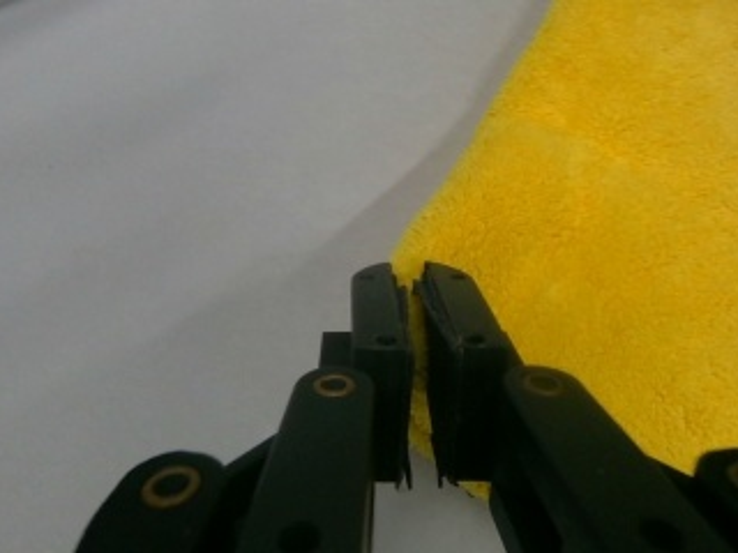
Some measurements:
<question>What depth would a depth sensor at the camera report for the point at (531, 47)?</question>
<answer>0.172 m</answer>
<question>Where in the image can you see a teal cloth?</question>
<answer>no teal cloth in this image</answer>
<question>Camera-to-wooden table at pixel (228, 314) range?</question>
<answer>no wooden table in this image</answer>
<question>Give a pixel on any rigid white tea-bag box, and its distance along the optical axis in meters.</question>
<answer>not in the image</answer>
